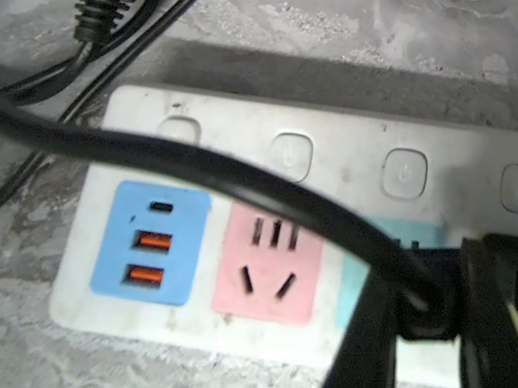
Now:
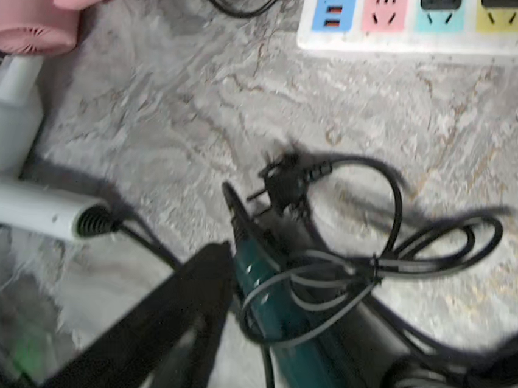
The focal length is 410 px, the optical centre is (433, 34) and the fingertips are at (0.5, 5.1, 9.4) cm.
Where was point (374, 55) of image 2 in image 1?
[241, 358]
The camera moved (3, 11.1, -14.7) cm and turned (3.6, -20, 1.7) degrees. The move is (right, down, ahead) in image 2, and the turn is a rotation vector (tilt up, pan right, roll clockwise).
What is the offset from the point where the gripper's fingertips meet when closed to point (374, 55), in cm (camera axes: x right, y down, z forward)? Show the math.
Same point in image 1: (241, 358)
Lens distortion: small
With the camera's turn undone = (241, 358) rotated by (-3.6, 20, -1.7) degrees = (400, 373)
Shift in y = 373 - 55 = 318 px
Pixels from centre = 373 - 34 = 339 px
Depth = (focal length × move down - pixels from centre × move ahead) / shift = (410 × 11.1 - 339 × (-14.7)) / 318 = (4551 - (-4983.3)) / 318 = 9534.3 / 318 = 30.0 cm
Right of the camera = (x - centre x) × depth / focal length = (374 - 433) × 30.0 / 410 = -4.3 cm
Down from the camera = (y - centre y) × depth / focal length = (55 - 34) × 30.0 / 410 = 1.5 cm
From the fingertips = (right, down, depth) - fingertips = (-4.3, 1.5, 30.0) - (0.5, 5.1, 9.4) = (-4.8, -3.6, 20.6) cm
Between the fingers? no
